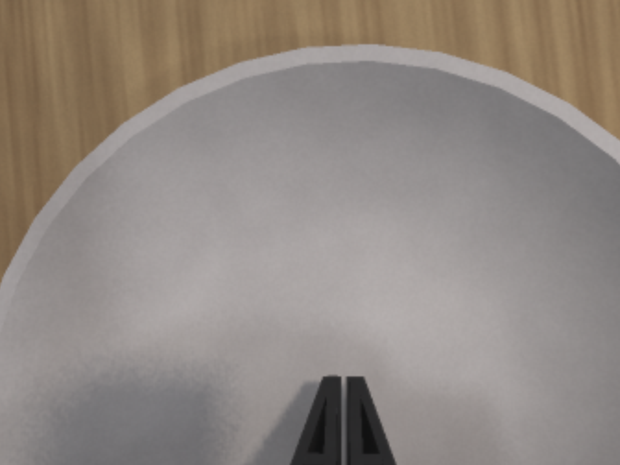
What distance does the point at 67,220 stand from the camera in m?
0.09

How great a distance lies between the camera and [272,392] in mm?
105

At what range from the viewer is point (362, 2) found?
11.5 centimetres

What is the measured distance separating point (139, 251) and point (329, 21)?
0.239ft

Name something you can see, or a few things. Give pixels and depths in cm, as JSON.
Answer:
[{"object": "bowl", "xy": [406, 275], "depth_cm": 10.4}]

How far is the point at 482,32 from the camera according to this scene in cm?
11.1

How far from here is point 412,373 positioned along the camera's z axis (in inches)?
4.00

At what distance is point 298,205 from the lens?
0.10 m

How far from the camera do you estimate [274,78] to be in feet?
0.28

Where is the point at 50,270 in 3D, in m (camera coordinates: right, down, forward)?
(-0.049, 0.008, 0.089)

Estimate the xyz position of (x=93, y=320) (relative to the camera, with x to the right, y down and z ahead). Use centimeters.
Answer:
(-4.6, 1.9, 9.7)

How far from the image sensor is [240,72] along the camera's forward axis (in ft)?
0.27

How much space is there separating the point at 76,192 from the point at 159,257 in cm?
2.2

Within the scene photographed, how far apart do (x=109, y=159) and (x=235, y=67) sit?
0.093 ft
